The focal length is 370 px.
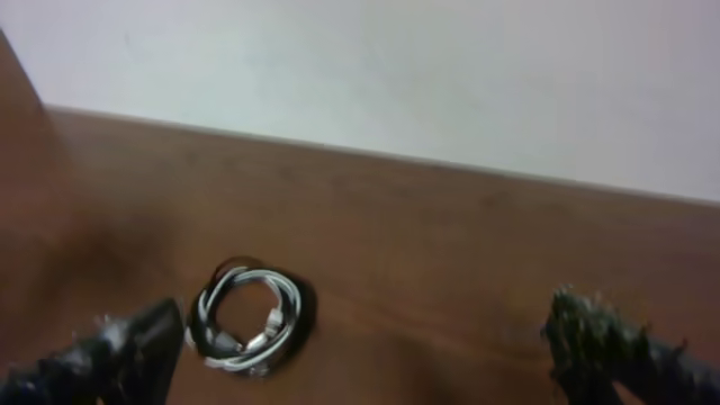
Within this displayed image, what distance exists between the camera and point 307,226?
1.640 feet

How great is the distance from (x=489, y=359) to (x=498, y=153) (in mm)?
342

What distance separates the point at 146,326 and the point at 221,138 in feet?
2.239

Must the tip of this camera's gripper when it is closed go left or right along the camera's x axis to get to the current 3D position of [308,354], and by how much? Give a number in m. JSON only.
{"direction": "left", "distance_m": 0.046}

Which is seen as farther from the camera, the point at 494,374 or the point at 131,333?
the point at 494,374

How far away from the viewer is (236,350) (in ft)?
1.130

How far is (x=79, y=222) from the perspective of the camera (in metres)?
0.518

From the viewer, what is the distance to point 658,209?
511 millimetres

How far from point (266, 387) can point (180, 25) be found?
606 mm

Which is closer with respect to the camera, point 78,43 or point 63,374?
point 63,374

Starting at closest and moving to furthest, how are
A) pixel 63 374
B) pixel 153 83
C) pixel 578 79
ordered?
pixel 63 374
pixel 578 79
pixel 153 83

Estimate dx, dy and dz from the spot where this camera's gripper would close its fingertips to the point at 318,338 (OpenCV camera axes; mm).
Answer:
(-37, 102, 270)

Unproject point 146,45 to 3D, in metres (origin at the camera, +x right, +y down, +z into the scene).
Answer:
(-0.393, -0.291, 0.678)

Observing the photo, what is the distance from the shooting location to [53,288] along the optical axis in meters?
0.423

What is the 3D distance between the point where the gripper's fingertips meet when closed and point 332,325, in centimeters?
29.7

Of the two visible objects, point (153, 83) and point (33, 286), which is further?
point (153, 83)

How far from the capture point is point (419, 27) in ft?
1.676

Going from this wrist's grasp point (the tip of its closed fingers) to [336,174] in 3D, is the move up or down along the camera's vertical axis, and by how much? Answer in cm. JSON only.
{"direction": "up", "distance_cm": 7.7}

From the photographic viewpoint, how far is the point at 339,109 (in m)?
0.625

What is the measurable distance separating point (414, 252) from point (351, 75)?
30.4 cm

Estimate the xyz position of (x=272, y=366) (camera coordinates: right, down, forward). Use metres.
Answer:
(-0.078, 0.154, 0.338)

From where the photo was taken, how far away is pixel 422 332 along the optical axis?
36.8cm

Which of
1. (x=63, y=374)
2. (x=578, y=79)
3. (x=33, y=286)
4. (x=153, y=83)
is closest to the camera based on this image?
(x=63, y=374)

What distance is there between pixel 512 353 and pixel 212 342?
288 millimetres

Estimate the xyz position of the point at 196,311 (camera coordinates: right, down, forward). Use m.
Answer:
(-0.164, 0.113, 0.372)

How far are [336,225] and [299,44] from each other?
0.301 meters

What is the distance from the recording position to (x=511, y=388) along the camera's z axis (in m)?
0.321
